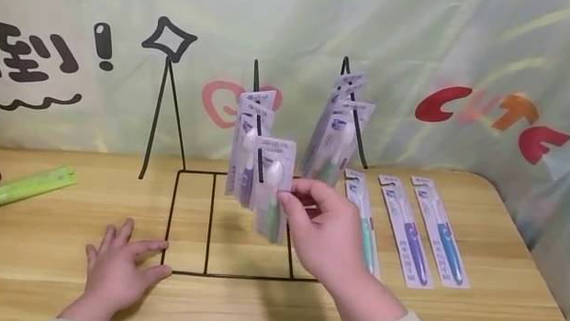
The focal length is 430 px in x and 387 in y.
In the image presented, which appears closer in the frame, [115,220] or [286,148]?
[286,148]

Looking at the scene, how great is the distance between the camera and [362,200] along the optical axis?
755 millimetres

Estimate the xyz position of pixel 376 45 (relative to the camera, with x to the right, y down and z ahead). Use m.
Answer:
(0.118, -0.167, 0.575)

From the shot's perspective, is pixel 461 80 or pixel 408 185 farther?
pixel 408 185

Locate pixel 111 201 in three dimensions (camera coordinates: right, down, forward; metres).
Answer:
(-0.284, 0.075, 0.678)

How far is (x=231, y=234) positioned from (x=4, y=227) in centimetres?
34.6

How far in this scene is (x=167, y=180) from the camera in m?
0.728

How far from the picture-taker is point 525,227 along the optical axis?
766 millimetres

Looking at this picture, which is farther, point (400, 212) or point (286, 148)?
point (400, 212)

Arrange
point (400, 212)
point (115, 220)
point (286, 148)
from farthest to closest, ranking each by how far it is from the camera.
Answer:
point (400, 212)
point (115, 220)
point (286, 148)

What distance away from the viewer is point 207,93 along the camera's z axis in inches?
24.81

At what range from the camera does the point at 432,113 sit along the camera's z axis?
2.304 feet

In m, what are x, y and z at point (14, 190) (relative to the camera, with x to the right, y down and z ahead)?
(-0.433, 0.055, 0.644)

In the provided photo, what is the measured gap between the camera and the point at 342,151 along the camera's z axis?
1.751 ft

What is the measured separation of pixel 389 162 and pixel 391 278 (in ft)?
0.817

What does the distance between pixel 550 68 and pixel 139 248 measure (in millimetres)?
626

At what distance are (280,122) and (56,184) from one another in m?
0.390

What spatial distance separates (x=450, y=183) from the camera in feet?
2.688

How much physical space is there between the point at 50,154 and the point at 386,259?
0.610 meters

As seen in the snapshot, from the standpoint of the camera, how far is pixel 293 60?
586mm

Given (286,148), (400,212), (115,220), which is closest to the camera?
(286,148)

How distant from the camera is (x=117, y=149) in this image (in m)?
0.745

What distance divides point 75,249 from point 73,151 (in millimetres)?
225
